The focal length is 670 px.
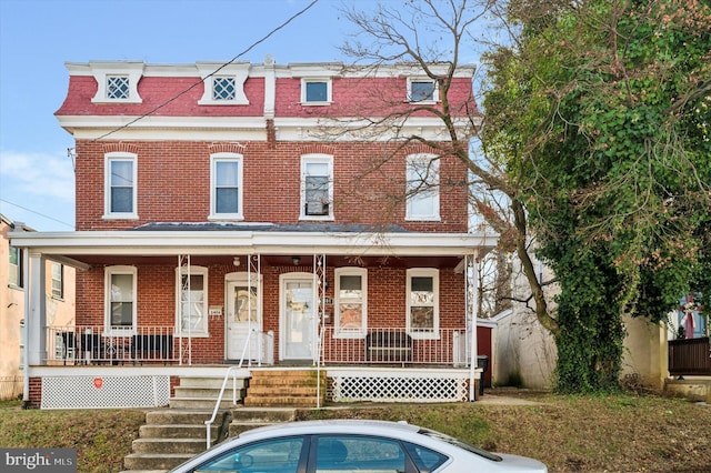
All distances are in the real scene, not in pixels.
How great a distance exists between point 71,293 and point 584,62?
23234 millimetres

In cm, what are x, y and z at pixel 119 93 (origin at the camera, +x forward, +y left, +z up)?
(1870, 657, 397)

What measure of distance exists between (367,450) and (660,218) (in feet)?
28.1

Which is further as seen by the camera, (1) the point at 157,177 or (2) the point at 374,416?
(1) the point at 157,177

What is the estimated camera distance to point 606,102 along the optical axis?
12000 millimetres

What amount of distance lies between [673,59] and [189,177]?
1202 centimetres

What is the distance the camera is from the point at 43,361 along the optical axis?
15.0m

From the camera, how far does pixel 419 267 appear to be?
17922 mm

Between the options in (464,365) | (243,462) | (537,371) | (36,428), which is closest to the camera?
(243,462)

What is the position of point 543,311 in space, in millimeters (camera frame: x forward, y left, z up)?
(15867, -4448, -1771)

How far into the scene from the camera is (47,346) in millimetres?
15797

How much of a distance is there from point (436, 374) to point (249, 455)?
900 cm

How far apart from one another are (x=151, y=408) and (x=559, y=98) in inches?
403

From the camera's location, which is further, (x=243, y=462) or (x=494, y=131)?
(x=494, y=131)

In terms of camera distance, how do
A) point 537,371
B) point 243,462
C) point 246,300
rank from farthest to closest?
point 537,371
point 246,300
point 243,462

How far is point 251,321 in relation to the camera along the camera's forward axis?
17.9 meters

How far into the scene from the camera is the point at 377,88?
18.4 meters

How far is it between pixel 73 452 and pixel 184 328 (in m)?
6.47

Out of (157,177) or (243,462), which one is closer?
(243,462)

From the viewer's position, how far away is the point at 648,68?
11625 millimetres

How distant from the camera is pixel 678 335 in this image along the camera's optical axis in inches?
689

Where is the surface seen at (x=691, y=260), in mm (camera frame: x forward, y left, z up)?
(12805, -6406, -455)

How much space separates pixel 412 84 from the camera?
18844mm
